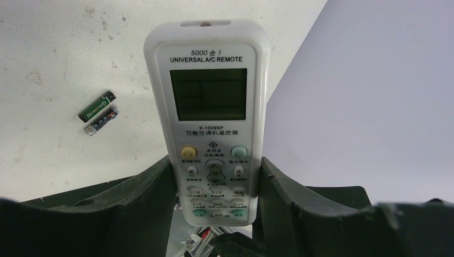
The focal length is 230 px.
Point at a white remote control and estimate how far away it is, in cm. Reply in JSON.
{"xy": [207, 56], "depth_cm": 8.6}
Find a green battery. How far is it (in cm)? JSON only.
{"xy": [106, 99], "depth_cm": 25.4}
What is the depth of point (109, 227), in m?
0.061
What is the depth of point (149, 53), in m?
0.086
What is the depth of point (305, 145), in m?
0.767
